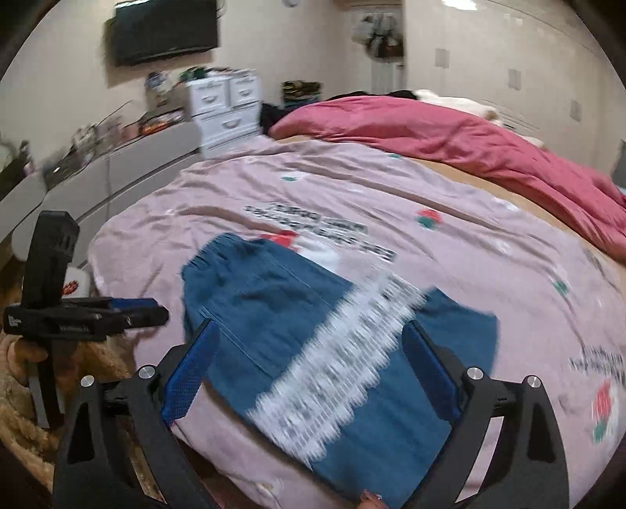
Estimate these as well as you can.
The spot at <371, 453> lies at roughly 139 mm from the camera.
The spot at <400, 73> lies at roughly 2256 mm from the camera.
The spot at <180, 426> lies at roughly 172 mm from the camera.
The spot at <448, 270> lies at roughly 300 mm from the camera.
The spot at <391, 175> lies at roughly 495 mm from the camera.
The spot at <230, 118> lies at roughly 1270 mm from the camera.
